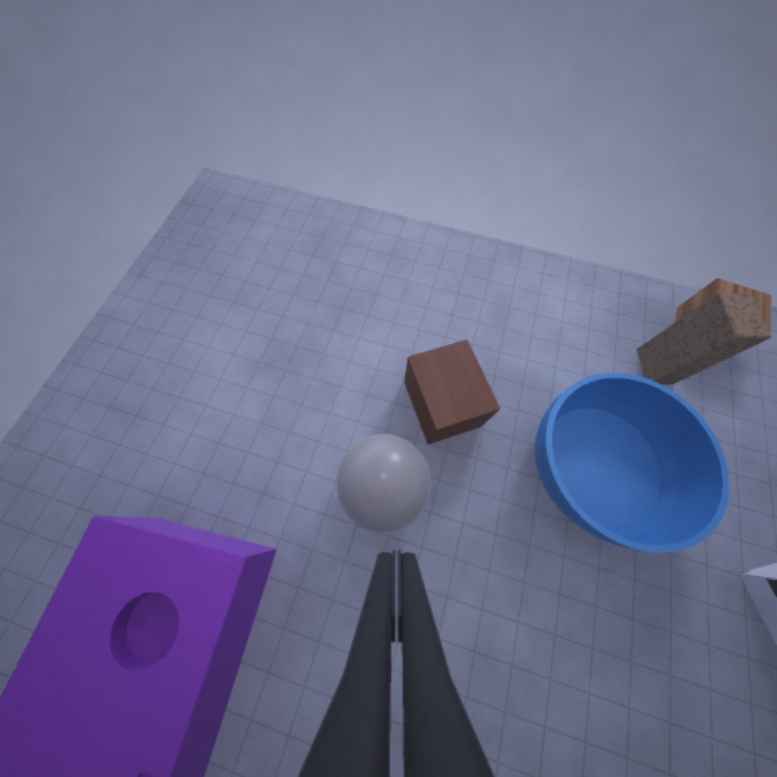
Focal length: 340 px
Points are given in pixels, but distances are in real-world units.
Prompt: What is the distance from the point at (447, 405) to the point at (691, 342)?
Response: 16 centimetres.

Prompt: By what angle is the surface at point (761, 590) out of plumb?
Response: 0°.

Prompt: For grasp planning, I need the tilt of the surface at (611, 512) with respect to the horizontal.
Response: 0°.

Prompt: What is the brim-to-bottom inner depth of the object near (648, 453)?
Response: 3 centimetres.

